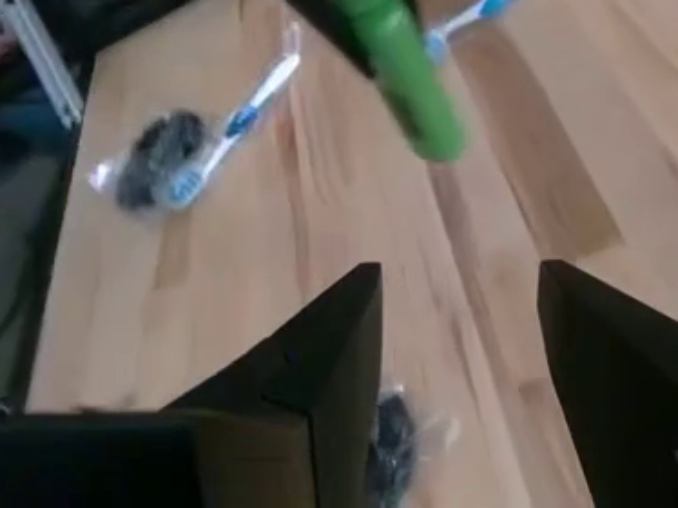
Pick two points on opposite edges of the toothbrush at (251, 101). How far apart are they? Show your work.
Physical span ≈ 17.4 cm
Opposite edges: (168, 206), (298, 44)
Span in the image = sqrt((298 - 168)^2 + (206 - 44)^2) = 208 px
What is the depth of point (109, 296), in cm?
42.5
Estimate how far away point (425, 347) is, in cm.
30.9
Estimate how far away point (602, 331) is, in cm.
7.8
